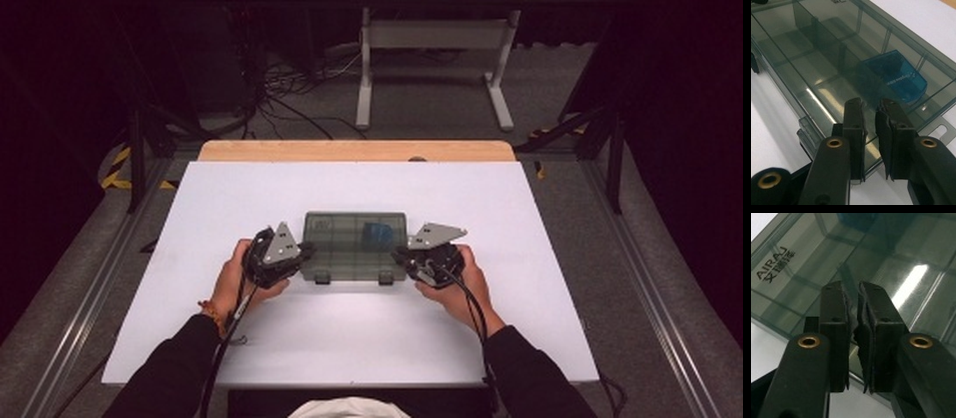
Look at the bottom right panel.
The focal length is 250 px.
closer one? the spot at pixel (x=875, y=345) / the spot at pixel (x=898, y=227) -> The spot at pixel (x=875, y=345) is in front.
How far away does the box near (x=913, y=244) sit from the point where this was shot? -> I'd say 0.191 m.
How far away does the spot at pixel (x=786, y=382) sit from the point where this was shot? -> About 0.061 m.
